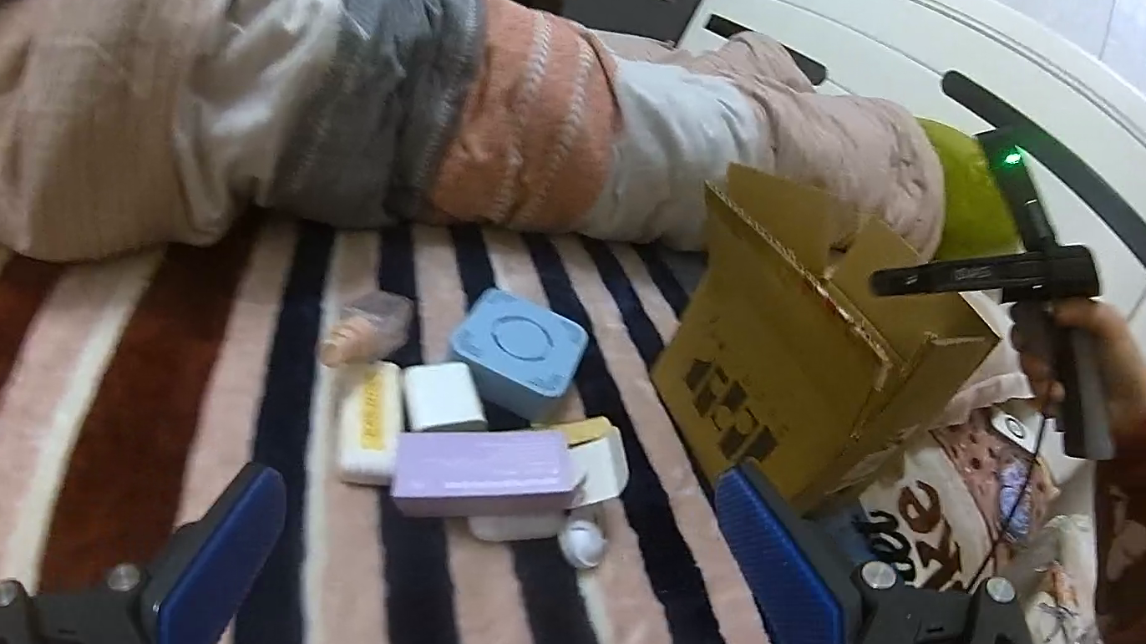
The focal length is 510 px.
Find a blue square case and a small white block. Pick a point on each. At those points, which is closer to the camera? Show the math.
Blue square case: at (517, 352), depth ≈ 33.7 cm
Small white block: at (443, 396), depth ≈ 29.8 cm
Compare the depths: 29.8 < 33.7
Answer: small white block
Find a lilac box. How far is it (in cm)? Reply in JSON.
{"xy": [484, 473], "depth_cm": 24.0}
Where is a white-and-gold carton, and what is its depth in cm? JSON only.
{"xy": [598, 456], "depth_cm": 25.8}
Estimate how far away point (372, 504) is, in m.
0.251
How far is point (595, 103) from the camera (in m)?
0.408
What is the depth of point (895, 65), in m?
0.708
